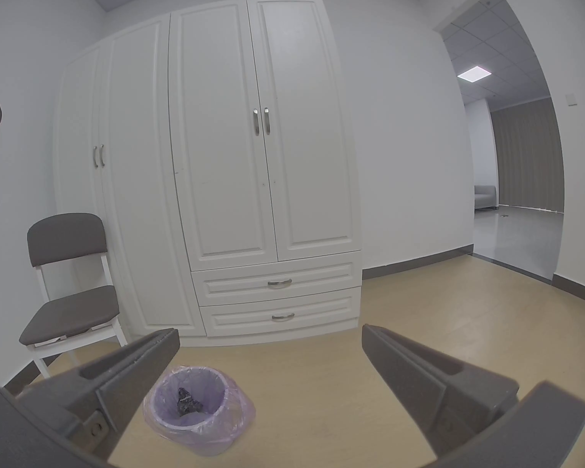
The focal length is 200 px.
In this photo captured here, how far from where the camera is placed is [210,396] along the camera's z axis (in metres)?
0.480

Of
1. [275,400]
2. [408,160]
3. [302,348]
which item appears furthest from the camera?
[408,160]

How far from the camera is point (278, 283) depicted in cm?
88.5

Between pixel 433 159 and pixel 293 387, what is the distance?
193.8cm

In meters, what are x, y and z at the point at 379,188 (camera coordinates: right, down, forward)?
(0.677, -0.347, 1.474)

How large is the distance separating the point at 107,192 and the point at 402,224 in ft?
6.510

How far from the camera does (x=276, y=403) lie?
1.992 feet

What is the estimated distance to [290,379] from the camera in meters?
0.725

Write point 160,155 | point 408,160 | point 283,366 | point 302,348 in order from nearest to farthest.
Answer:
point 160,155, point 283,366, point 302,348, point 408,160

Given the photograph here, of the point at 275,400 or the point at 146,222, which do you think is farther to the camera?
the point at 146,222

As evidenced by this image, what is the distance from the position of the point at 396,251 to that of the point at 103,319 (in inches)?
74.33

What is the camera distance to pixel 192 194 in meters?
0.758

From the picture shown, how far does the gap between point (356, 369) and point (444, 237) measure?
5.195ft

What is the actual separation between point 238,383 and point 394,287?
1.234m

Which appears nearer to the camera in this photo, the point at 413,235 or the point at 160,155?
the point at 160,155

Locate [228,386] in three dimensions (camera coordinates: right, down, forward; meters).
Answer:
(-0.165, 0.427, 0.453)

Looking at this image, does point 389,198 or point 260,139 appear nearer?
point 260,139

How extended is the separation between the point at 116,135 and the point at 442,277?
2.322 metres

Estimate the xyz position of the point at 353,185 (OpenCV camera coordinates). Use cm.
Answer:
(27.4, -21.2, 86.1)

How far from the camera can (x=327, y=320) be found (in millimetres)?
968

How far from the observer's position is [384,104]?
4.438 ft

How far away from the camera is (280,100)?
2.436 feet

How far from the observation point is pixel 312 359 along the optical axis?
83.1cm
